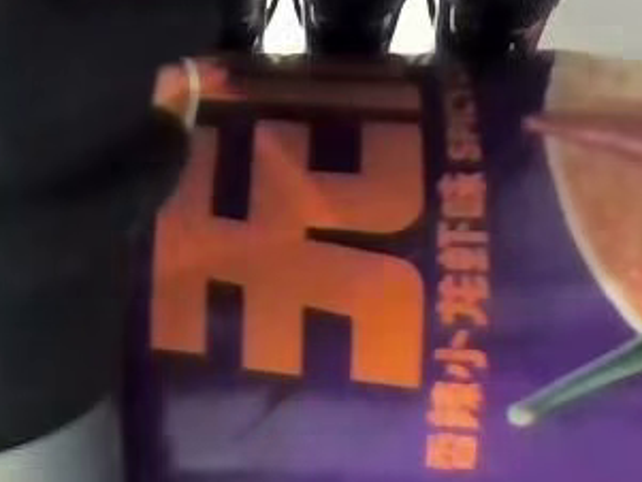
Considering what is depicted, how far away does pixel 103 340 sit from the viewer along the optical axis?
0.063m

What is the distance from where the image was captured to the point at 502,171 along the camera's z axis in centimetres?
8.5

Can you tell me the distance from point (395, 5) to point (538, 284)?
1.71 inches

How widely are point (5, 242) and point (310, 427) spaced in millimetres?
43

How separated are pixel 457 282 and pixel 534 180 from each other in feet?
0.054

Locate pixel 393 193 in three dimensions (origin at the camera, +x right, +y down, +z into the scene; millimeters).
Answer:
(9, -6, 82)

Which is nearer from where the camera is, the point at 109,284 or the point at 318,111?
the point at 109,284

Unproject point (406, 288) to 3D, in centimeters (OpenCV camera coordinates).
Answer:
(1.0, 0.6, 7.9)

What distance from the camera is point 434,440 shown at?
79 millimetres

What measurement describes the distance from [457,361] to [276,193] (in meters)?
0.030

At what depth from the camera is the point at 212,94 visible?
0.087 m

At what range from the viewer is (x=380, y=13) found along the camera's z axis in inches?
3.73

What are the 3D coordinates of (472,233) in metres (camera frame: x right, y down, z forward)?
(0.018, -0.001, 0.082)

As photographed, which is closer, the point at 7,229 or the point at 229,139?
the point at 7,229

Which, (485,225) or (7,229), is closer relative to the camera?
(7,229)

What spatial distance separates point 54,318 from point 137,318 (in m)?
0.020

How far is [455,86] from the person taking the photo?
9.1 centimetres

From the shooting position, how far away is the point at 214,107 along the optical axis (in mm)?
85

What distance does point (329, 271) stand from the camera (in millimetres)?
79

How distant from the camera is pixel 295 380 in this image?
7.7cm
